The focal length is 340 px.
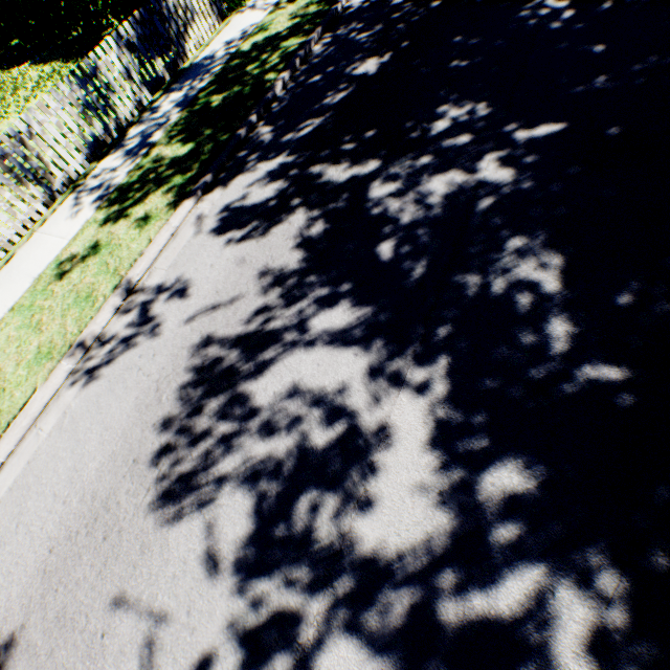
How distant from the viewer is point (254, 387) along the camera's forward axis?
384cm

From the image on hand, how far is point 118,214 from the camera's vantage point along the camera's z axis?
605 centimetres

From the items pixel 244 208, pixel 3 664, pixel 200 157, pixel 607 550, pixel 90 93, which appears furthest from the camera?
pixel 90 93

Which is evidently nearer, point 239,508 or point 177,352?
point 239,508

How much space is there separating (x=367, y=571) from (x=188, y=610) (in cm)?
167

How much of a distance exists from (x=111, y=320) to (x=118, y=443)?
1.97 metres

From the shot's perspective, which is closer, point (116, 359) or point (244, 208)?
point (116, 359)

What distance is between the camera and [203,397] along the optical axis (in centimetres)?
397

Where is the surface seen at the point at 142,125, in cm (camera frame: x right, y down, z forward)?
(-428, -468, 746)

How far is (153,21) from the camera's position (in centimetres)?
764

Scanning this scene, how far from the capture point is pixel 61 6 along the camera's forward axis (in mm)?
11242

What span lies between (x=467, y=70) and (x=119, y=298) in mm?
6637

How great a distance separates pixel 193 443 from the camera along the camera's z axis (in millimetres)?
3729

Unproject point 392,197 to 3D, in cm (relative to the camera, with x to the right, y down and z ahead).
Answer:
(79, -191, 465)

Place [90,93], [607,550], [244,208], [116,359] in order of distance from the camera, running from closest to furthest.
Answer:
[607,550]
[116,359]
[244,208]
[90,93]

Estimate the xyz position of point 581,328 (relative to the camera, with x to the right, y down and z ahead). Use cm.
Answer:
(237, -7, 323)

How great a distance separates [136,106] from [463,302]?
8.82 meters

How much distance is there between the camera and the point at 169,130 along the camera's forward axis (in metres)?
7.02

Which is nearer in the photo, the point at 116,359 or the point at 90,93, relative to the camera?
the point at 116,359

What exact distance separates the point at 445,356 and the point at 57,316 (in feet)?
18.8

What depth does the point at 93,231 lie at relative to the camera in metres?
6.00

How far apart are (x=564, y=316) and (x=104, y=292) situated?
20.1 feet

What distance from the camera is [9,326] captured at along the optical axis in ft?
17.6
